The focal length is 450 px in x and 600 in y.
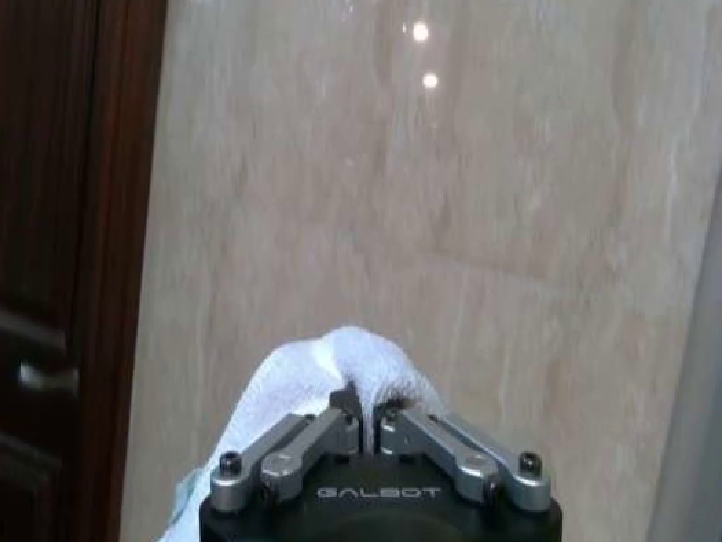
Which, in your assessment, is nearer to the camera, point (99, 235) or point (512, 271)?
point (512, 271)

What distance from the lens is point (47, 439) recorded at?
23.96 inches

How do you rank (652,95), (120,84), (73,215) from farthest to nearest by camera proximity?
(73,215)
(120,84)
(652,95)

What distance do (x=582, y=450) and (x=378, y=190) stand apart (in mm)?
231

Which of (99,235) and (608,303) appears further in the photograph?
(99,235)

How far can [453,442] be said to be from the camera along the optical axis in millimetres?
141

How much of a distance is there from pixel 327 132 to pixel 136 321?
24.9 cm

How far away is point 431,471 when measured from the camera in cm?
13.7

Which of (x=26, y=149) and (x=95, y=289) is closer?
(x=95, y=289)

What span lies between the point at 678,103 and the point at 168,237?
1.480 ft

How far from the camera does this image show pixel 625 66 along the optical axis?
1.150 ft

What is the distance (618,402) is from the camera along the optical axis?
1.188 feet

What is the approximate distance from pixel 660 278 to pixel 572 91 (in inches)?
5.00

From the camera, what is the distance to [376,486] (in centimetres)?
12.7

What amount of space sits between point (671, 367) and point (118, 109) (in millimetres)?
520

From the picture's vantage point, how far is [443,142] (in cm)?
38.3

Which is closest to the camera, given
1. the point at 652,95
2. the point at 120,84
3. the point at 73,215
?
the point at 652,95

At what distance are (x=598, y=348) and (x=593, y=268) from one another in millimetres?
48

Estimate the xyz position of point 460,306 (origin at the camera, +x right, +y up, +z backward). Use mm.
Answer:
(84, -22, -386)

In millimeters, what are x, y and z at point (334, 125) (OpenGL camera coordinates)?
(-24, 99, -403)

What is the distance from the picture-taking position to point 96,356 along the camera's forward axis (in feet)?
1.51

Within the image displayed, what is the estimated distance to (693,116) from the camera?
342mm

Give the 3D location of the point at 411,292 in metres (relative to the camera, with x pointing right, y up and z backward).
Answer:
(0.044, -0.014, -0.395)
